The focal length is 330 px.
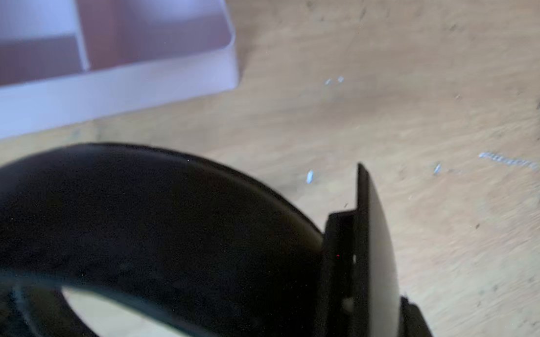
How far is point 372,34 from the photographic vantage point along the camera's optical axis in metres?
0.276

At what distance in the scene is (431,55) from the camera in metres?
0.277

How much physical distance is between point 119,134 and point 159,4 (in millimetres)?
93

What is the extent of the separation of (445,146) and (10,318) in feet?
0.917

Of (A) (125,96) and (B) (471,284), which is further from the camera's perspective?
(B) (471,284)

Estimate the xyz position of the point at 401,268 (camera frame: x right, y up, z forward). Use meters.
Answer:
(0.106, -0.075, 0.254)

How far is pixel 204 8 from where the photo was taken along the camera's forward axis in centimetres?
26.2

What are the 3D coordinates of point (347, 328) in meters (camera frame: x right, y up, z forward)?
(0.015, -0.028, 0.063)

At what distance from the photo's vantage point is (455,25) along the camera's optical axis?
283 millimetres

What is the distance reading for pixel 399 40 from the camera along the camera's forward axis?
277mm

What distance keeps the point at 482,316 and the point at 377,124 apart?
175 millimetres

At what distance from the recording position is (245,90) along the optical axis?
0.262 m

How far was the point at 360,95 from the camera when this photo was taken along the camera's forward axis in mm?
268

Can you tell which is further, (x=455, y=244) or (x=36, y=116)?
(x=455, y=244)

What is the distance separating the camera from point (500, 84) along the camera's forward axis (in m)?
0.279

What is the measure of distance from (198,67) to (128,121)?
69 millimetres

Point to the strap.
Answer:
(118, 213)
